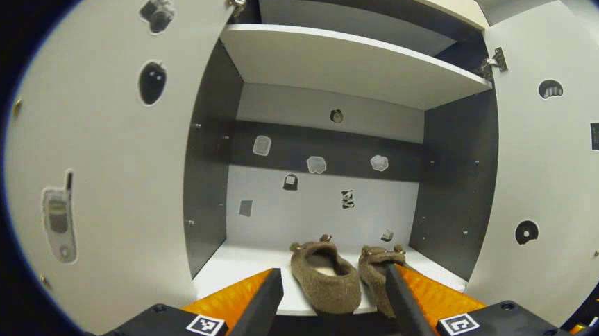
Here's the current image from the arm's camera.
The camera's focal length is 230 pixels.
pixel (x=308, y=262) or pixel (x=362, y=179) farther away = pixel (x=362, y=179)
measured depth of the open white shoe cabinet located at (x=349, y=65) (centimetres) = 36.6
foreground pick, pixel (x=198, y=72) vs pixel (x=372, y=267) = pixel (x=198, y=72)
